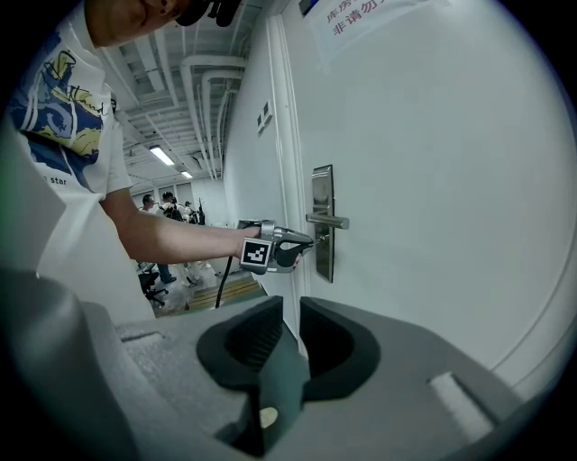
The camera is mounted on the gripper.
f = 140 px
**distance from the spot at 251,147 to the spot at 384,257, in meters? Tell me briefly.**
Close to 0.91 meters.

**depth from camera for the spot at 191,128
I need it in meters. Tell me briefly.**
1.64 meters, roughly.

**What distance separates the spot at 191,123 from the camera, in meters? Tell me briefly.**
Roughly 1.52 meters.

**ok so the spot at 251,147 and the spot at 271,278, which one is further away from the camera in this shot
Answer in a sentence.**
The spot at 271,278 is further.

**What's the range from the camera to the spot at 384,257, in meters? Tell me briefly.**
Close to 0.22 meters.

